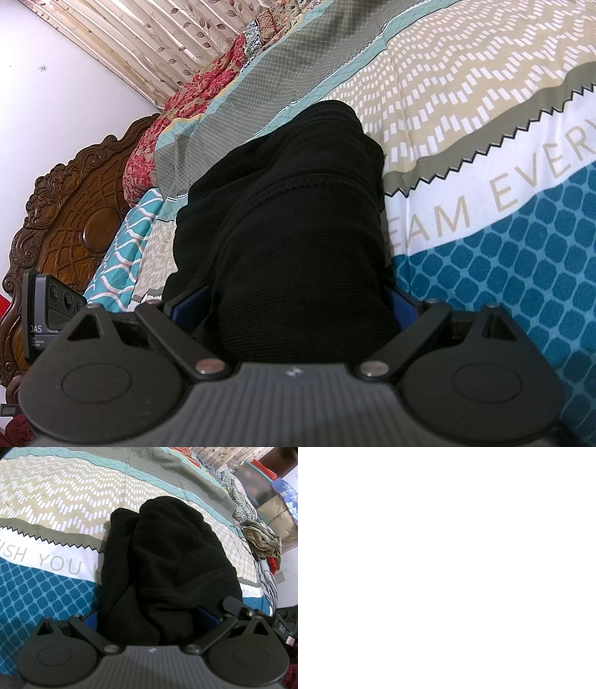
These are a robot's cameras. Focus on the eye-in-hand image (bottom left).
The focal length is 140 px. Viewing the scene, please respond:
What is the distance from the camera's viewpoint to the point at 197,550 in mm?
150

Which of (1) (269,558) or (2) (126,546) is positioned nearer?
(2) (126,546)

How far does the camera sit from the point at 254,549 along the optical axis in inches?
22.03

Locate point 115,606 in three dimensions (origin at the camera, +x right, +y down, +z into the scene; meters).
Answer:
(-0.032, 0.027, 0.114)

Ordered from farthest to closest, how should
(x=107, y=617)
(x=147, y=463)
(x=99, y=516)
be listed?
1. (x=147, y=463)
2. (x=99, y=516)
3. (x=107, y=617)

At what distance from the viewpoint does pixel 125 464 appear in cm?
32.4

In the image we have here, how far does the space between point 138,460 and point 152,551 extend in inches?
19.31

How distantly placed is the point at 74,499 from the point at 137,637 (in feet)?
0.691

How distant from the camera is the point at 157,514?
0.138 metres

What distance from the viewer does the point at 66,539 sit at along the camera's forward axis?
0.139 metres

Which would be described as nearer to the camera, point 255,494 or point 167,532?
point 167,532

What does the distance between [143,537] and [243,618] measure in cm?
14.2

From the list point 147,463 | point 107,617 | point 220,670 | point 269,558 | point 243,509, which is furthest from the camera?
point 243,509

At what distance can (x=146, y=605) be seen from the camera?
11.8 cm

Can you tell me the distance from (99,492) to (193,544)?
0.631 feet

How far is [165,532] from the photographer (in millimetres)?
134

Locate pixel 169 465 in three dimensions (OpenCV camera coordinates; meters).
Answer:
(0.073, -0.470, 0.455)

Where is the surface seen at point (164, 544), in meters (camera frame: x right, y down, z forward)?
(0.011, -0.029, 0.133)

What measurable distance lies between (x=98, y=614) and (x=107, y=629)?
1.7 cm

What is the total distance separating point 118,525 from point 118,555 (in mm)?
46

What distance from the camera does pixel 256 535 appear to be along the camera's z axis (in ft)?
1.762

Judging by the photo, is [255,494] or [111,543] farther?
[255,494]

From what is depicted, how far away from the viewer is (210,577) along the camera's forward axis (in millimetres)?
146
